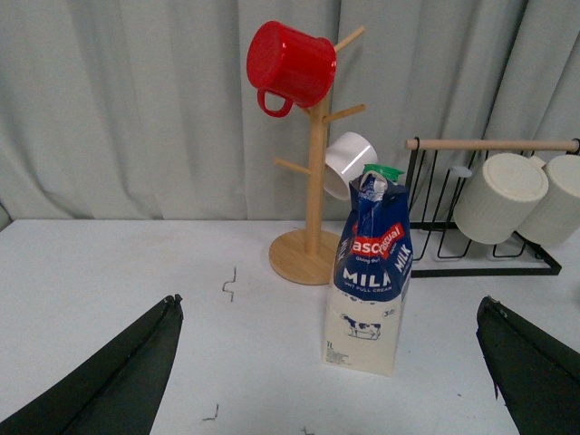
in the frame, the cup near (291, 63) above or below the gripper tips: above
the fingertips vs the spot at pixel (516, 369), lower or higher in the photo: higher
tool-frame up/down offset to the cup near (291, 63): 29 mm up
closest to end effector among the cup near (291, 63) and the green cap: the green cap
